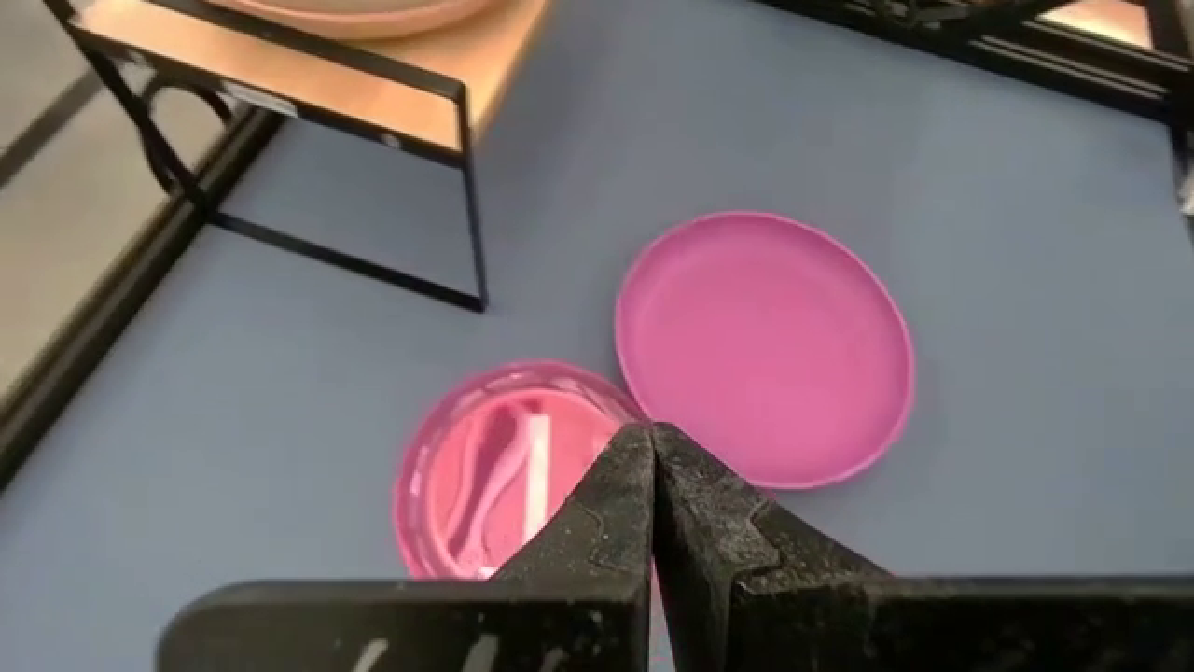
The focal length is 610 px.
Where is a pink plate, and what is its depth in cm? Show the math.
Pixel: (769, 346)
Edge pixels: (636, 259), (899, 430)
Span in pixels = sqrt((899 - 636)^2 + (430 - 259)^2) = 314 px
Physical span: about 19.5 cm
Depth = focal length * physical span / span in pixels = 610 * 19.5 / 314 = 37.9 cm
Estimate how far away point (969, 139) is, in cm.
51.4
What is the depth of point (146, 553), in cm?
31.9
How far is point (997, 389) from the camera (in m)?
0.415
